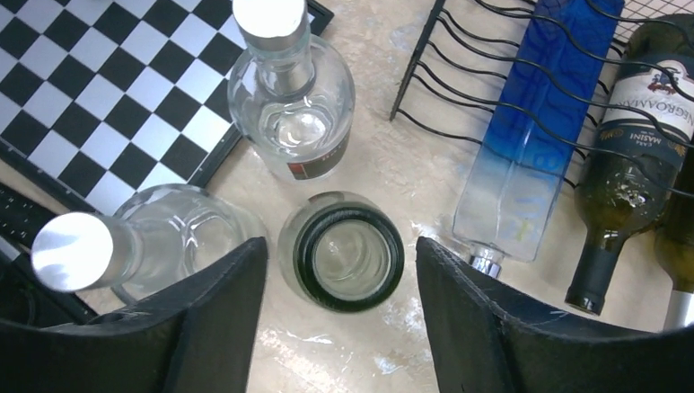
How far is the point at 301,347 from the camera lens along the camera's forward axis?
38.5 cm

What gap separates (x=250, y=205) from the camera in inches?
15.74

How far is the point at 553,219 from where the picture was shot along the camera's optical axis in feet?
1.355

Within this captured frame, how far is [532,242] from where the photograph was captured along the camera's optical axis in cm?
34.0

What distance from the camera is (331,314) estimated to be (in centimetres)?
39.1

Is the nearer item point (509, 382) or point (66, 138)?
point (509, 382)

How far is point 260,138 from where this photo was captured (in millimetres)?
266

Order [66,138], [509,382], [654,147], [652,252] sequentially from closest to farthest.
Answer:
[509,382] < [654,147] < [66,138] < [652,252]

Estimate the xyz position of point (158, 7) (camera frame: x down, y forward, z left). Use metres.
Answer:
(-0.196, 0.401, 0.196)

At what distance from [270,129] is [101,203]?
0.225 meters

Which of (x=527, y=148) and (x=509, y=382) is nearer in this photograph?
(x=509, y=382)

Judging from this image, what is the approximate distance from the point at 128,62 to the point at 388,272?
0.400 metres

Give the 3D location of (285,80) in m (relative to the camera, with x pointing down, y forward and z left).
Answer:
(-0.064, 0.216, 0.034)

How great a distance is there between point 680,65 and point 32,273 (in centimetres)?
64.6

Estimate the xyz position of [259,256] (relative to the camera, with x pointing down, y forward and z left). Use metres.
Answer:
(0.021, 0.134, 0.030)

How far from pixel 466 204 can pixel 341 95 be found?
170mm

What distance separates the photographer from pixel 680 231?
0.362m

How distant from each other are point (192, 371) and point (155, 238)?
0.141 m

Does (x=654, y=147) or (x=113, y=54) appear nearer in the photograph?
(x=654, y=147)

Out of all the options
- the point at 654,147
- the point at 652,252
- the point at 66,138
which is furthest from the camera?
the point at 652,252

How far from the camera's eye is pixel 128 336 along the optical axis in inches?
2.38

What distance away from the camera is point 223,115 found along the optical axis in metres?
0.389

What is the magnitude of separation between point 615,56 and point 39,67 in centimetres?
61.3
